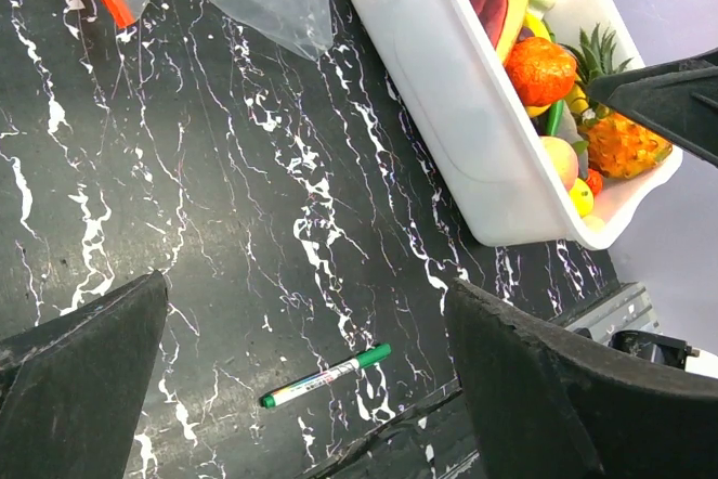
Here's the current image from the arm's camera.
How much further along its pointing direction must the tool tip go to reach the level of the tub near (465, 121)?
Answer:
Approximately 0.32 metres
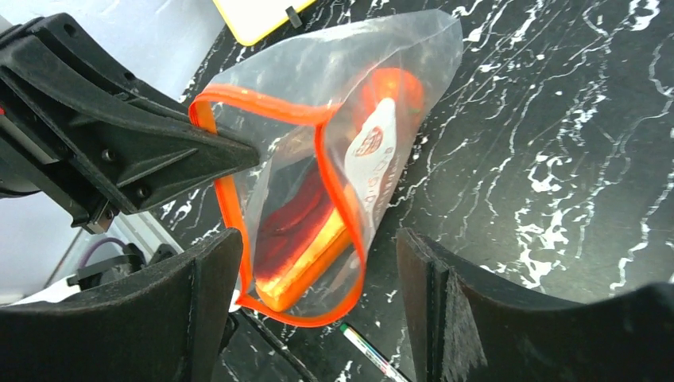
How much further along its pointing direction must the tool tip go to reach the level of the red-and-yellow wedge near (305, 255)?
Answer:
Approximately 0.05 metres
